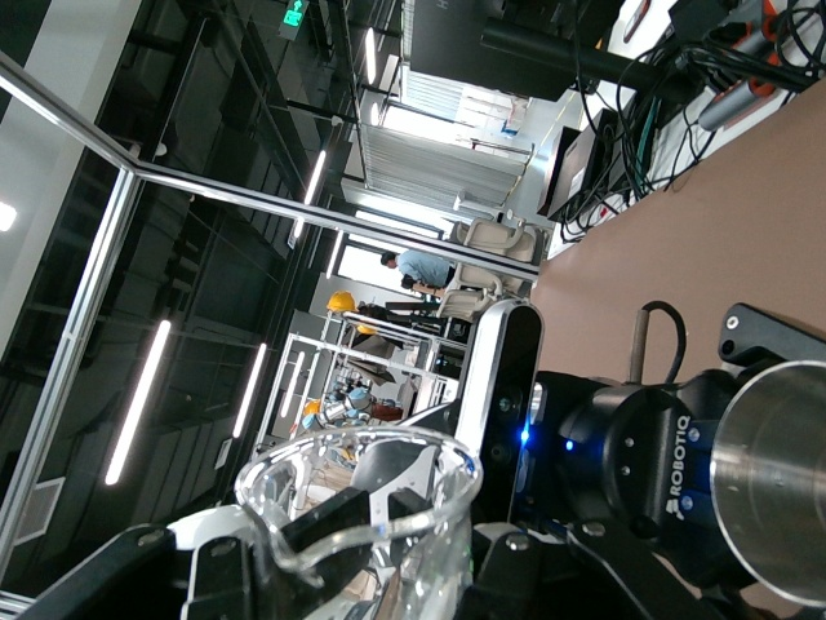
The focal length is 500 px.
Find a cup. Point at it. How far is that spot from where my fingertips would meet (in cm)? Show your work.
Where the fingertips would meet: pixel (383, 493), depth: about 16.4 cm
Cup: pixel (359, 510), depth: about 12.8 cm
Ahead = object depth - fingertip depth = 12.8 - 16.4 = -3.6 cm
Right of the fingertips: about -0.4 cm
Down from the fingertips: about -0.9 cm
Straight-line distance = sqrt(ahead^2 + right^2 + down^2) = sqrt((-3.6)^2 + (-0.4)^2 + (-0.9)^2) = 3.7 cm
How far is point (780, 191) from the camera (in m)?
0.477
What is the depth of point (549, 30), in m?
0.810
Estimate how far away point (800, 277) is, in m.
0.422
